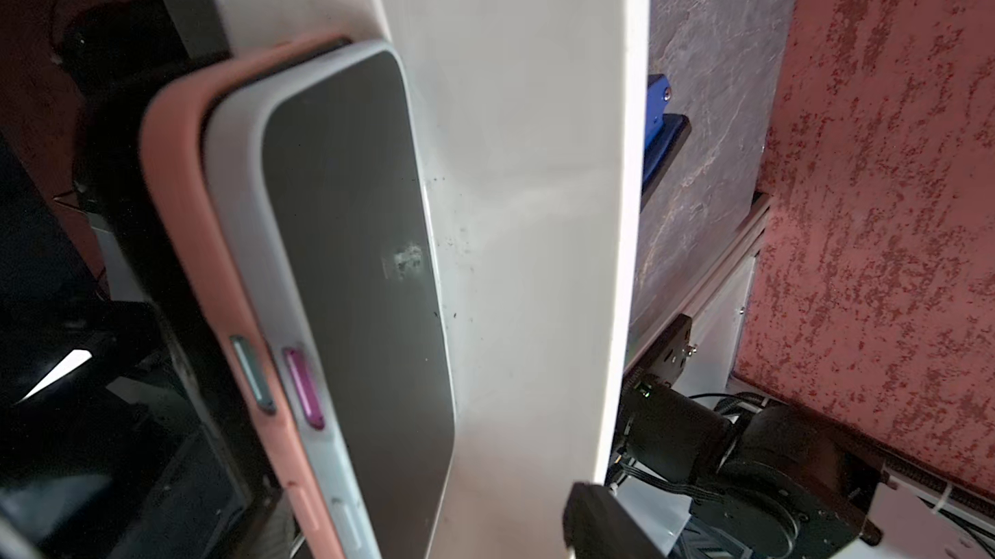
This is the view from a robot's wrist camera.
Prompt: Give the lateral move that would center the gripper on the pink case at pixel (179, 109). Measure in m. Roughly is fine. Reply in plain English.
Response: Roughly 0.04 meters left for the pink case at pixel (179, 109).

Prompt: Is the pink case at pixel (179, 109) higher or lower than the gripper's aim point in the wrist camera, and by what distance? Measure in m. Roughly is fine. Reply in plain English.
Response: Looks like 0.07 meters up.

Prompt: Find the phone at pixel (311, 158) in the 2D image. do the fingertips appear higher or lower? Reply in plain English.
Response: The fingertips are lower in the 2D image.

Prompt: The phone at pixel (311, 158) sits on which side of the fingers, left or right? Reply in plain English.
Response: Left, that's it.

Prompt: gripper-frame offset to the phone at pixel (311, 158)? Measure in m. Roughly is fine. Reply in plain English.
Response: Using the gripper's own axes, the move from the fingertips to the phone at pixel (311, 158) is 0.02 meters left, 0.06 meters up and 0.03 meters forward.

